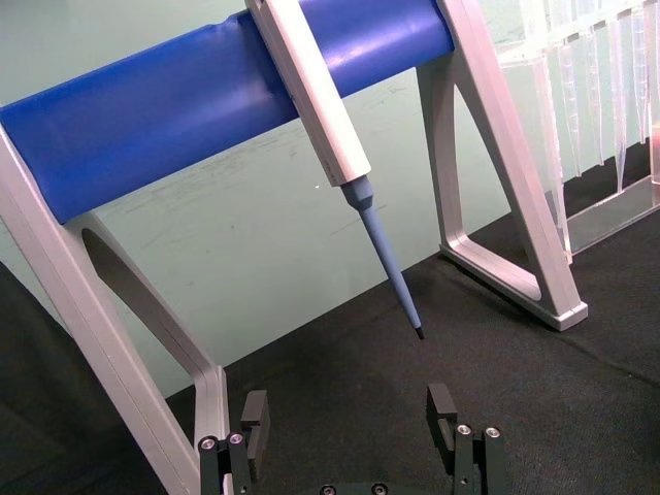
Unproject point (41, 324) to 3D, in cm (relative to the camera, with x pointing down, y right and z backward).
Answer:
(11.7, -40.9, -56.7)

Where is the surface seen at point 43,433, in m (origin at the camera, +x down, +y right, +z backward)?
(0.254, -0.380, -0.532)

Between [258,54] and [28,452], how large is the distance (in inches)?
21.91

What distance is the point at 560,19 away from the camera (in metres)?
0.314

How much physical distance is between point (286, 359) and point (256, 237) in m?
0.324

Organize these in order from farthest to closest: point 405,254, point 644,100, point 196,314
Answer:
point 405,254, point 196,314, point 644,100

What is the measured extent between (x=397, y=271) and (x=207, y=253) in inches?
18.68

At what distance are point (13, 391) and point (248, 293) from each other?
34.3 centimetres

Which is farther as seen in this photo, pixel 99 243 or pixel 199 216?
pixel 199 216

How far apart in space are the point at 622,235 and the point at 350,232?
43.9 centimetres

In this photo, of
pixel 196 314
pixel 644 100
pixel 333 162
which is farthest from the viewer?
pixel 196 314

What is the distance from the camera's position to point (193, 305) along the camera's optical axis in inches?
26.60

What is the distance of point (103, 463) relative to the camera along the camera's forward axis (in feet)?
1.162

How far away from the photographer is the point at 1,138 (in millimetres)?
216

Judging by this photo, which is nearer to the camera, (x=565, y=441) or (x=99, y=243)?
(x=565, y=441)

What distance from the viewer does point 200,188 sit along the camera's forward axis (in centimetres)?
62.7

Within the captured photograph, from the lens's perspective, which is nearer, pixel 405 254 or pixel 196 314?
pixel 196 314

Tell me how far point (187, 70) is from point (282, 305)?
546 millimetres

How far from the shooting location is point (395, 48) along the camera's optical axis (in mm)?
246

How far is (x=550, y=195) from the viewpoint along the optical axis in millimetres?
366

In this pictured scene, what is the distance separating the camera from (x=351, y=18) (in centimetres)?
24.6

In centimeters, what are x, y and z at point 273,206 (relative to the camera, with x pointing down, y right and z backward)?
(-5.7, -9.6, -67.4)

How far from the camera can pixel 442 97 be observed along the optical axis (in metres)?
0.319
